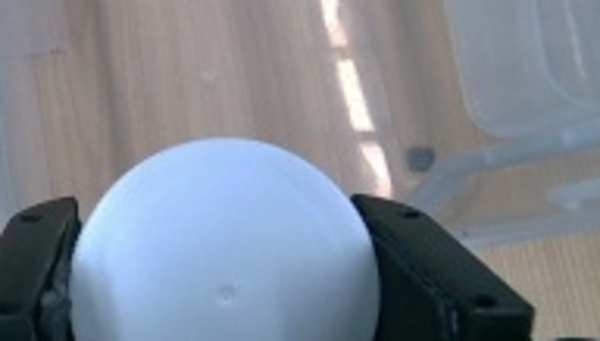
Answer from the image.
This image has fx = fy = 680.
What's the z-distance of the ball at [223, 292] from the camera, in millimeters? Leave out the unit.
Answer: 85
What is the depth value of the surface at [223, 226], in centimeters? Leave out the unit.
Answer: 8.6
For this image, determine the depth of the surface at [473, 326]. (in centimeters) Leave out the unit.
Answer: 7.4
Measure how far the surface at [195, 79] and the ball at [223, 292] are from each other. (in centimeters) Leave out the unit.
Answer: 19.3
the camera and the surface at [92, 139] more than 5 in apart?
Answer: yes
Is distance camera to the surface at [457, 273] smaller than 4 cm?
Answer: no
